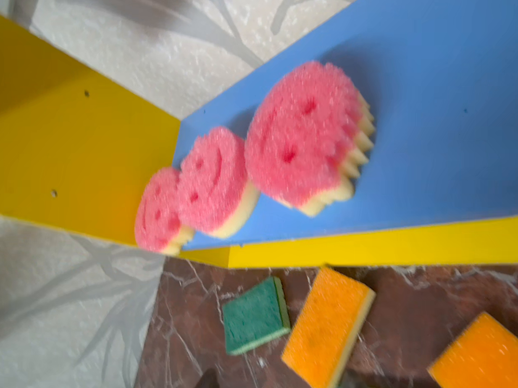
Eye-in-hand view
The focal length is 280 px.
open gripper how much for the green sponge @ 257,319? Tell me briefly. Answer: Looks like 7.4 centimetres.
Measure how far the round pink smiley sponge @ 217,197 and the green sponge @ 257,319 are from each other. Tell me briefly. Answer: Estimated: 21.9 centimetres.
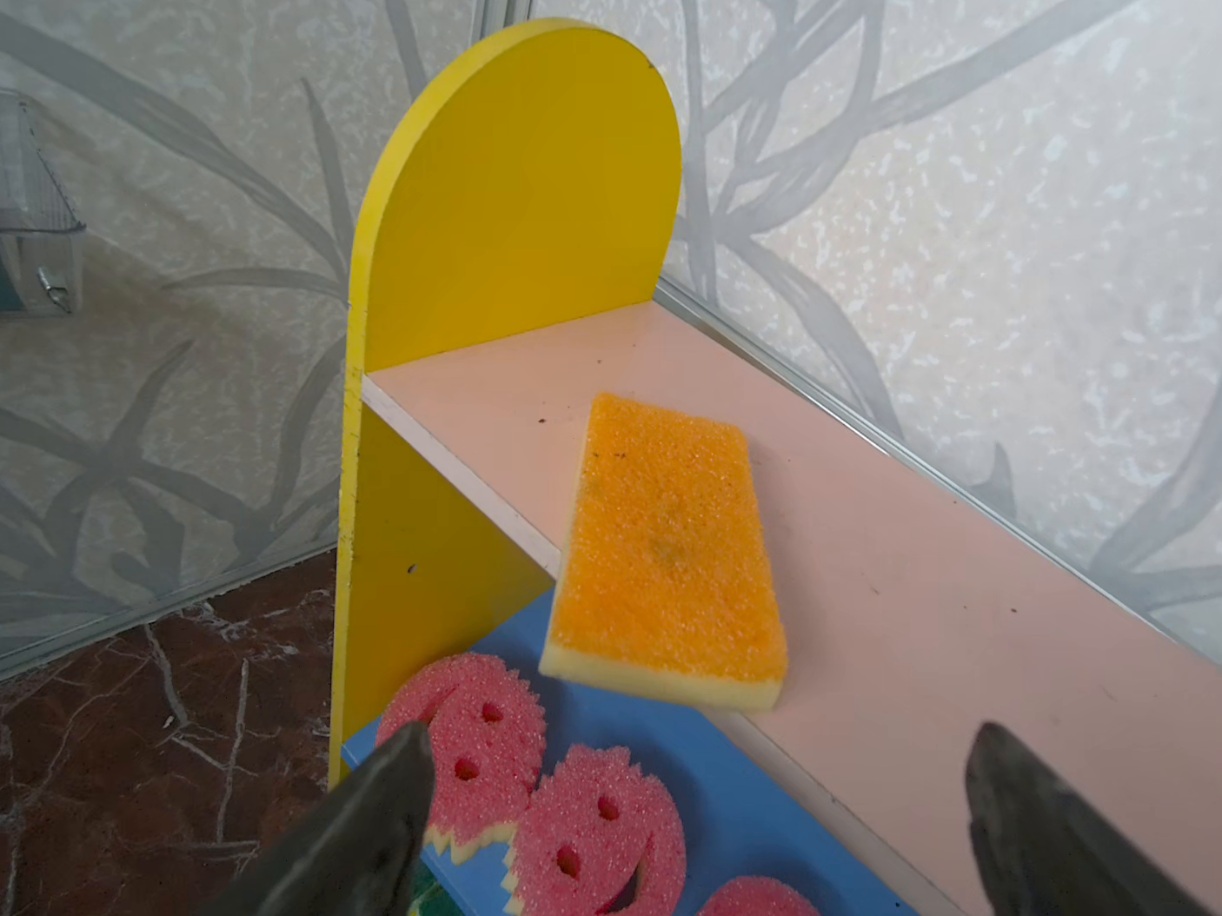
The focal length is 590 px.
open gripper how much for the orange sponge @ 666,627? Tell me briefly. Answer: Looks like 6.6 centimetres.
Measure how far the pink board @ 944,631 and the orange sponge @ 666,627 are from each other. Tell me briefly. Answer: Estimated: 13.0 centimetres.
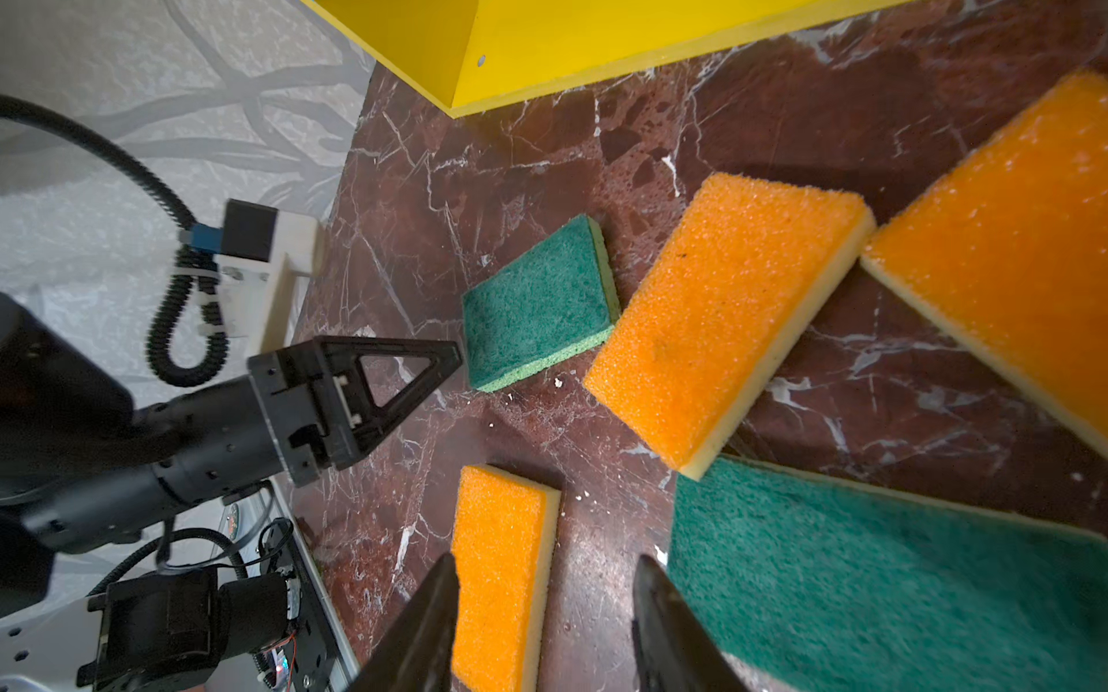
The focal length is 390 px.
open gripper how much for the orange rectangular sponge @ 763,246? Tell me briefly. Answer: Looks like 7.0 centimetres.
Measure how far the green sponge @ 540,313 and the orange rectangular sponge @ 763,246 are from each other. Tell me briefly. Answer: Estimated: 12.8 centimetres.
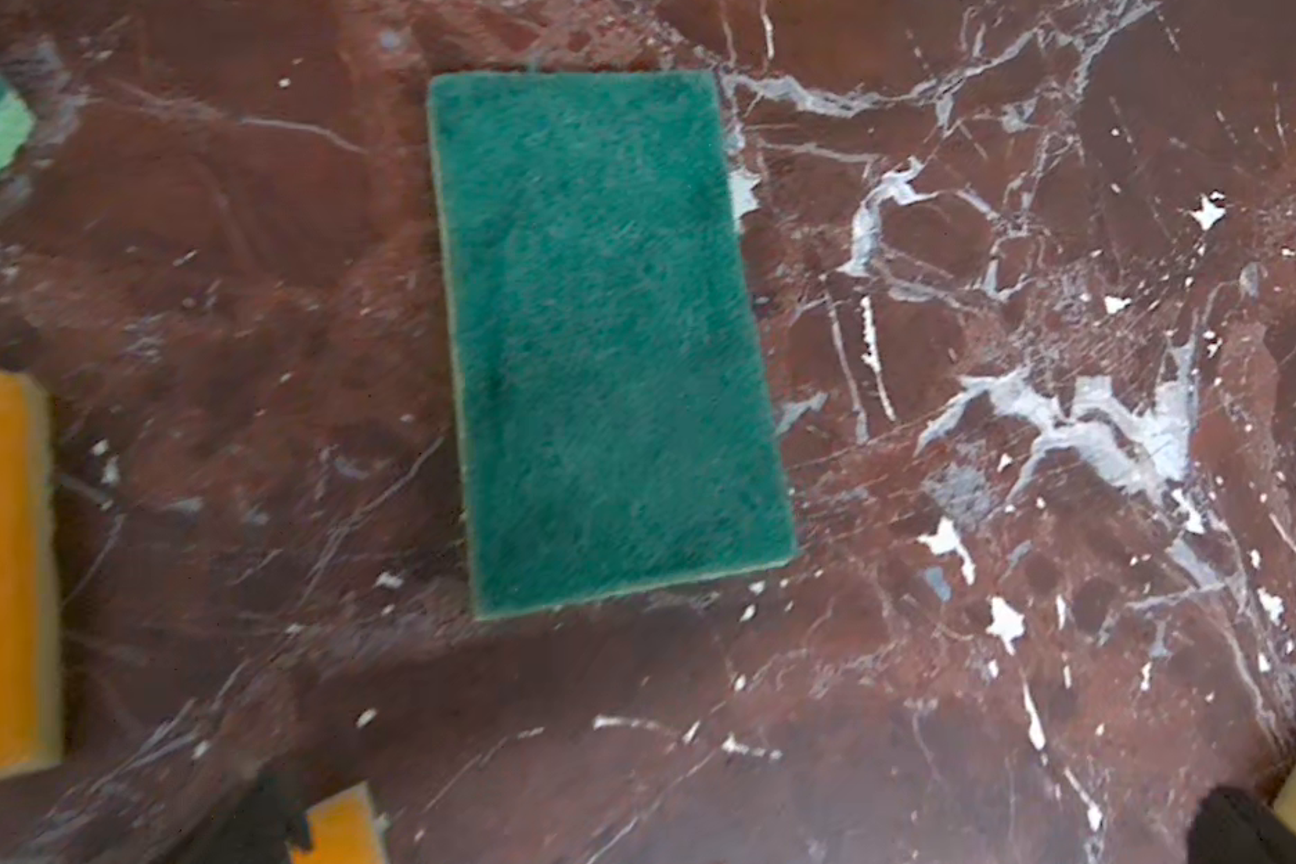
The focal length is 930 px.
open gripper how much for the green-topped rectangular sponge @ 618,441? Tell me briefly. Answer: Looks like 6.8 centimetres.
